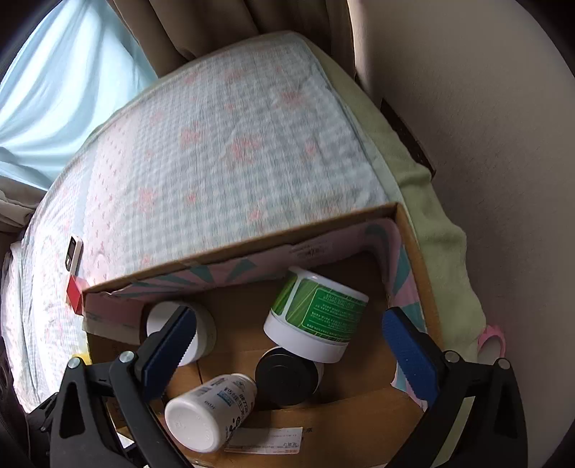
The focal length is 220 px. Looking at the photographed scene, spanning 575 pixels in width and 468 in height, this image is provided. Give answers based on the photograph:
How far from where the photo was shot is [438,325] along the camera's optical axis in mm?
96

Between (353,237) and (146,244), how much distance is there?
273mm

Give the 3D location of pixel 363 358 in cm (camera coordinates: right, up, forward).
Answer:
(7.0, -10.5, 18.0)

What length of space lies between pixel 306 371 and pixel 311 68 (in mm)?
410

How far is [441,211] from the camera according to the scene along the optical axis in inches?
8.73

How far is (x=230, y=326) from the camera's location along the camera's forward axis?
0.719ft

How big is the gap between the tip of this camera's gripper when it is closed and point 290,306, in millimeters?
16

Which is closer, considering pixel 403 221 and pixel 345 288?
pixel 403 221

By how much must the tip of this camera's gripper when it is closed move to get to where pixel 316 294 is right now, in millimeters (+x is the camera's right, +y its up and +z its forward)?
(17, 5, 12)

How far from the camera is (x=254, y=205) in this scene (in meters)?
0.242

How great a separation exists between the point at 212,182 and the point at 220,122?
107mm

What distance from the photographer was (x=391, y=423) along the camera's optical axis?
0.368 ft

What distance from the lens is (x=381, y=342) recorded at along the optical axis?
0.178 meters

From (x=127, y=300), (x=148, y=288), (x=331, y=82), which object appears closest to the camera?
(x=148, y=288)

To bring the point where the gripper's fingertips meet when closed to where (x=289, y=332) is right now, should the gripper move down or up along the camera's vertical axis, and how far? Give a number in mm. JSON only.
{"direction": "down", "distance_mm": 21}

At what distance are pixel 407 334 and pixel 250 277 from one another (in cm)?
14.0

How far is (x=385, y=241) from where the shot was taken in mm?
147

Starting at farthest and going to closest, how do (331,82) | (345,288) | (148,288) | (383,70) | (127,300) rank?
(383,70)
(331,82)
(127,300)
(148,288)
(345,288)

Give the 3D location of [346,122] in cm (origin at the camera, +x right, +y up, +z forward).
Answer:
(7.3, 15.4, 23.7)

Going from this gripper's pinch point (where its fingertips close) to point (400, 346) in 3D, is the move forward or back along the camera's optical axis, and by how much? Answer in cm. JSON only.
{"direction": "back", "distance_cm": 4.6}

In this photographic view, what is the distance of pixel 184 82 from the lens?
34.2 cm

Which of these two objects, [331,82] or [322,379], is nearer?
[322,379]

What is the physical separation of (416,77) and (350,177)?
0.322m

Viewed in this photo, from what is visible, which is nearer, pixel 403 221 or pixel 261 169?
pixel 403 221

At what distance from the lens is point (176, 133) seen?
0.303 meters

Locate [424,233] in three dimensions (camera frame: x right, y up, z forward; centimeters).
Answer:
(14.6, 1.3, 20.4)

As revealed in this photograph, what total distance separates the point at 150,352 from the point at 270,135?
0.888 ft
